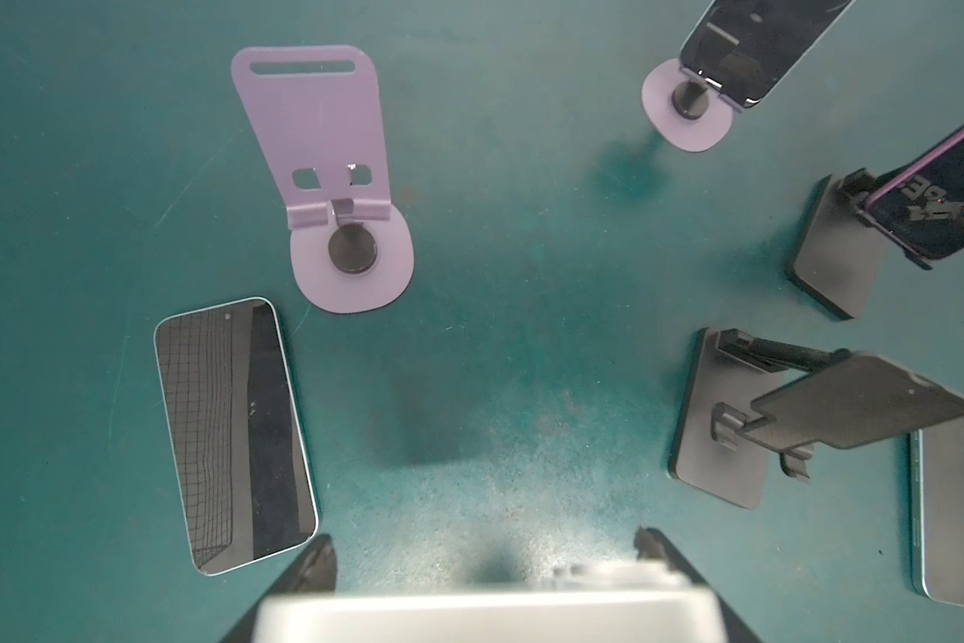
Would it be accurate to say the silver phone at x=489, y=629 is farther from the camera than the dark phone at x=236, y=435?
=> No.
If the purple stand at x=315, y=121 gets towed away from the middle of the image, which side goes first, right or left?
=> Left.
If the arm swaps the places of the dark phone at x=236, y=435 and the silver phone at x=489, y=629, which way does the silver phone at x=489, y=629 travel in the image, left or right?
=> Left.
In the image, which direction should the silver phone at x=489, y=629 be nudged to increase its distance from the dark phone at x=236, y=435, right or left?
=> Right.
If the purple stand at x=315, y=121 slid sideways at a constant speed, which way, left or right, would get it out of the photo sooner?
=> Left.
